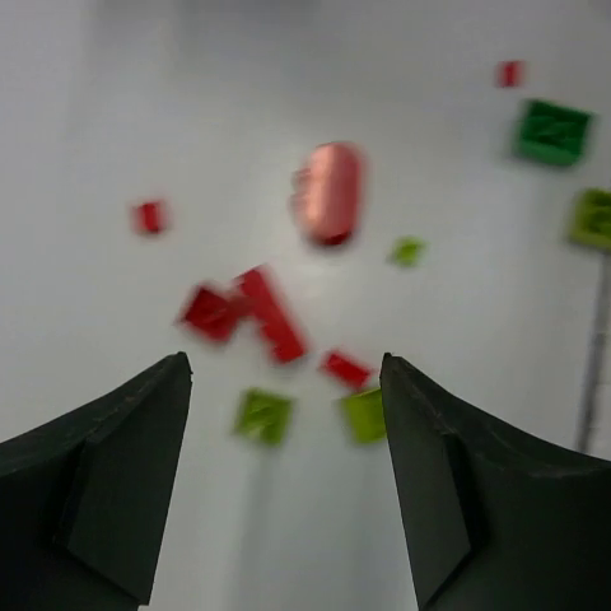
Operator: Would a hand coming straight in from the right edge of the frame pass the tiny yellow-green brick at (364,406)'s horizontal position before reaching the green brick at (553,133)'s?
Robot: No.
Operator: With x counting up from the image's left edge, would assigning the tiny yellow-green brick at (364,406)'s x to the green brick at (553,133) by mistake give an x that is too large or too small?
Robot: Too small.
